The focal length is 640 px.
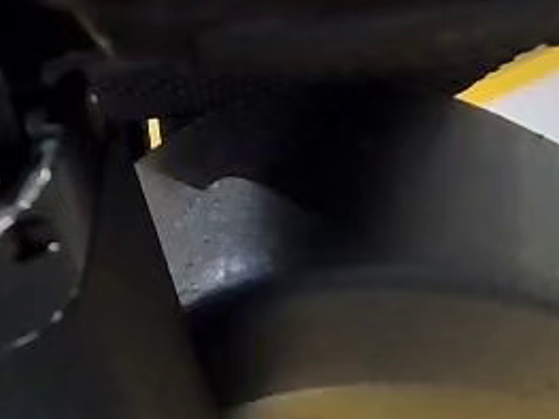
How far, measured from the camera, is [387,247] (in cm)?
8.0

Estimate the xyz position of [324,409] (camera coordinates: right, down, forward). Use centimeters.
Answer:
(0.6, 2.7, 8.5)

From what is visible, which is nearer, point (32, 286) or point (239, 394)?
point (32, 286)

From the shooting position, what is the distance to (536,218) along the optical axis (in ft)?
0.310

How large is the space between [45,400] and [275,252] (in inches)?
1.27

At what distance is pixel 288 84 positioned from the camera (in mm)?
81

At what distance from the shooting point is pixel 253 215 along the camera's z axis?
83 mm

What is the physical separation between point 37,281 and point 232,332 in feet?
0.095

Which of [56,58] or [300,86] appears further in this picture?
[300,86]

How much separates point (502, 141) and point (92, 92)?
0.064 m

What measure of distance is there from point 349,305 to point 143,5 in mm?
43

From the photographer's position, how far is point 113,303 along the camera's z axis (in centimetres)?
6.1

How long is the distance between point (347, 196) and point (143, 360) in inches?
1.35

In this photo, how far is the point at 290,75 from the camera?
6.3cm

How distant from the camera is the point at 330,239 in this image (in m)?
0.080

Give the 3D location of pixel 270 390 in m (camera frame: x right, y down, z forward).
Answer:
(-0.001, 0.023, 0.081)

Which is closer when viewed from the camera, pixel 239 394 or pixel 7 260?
pixel 7 260

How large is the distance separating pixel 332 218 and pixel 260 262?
0.037 feet

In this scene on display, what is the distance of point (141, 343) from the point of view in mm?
65

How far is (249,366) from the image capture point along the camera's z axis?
0.080 meters

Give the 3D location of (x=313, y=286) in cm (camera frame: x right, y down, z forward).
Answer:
(0.4, 0.9, 7.8)
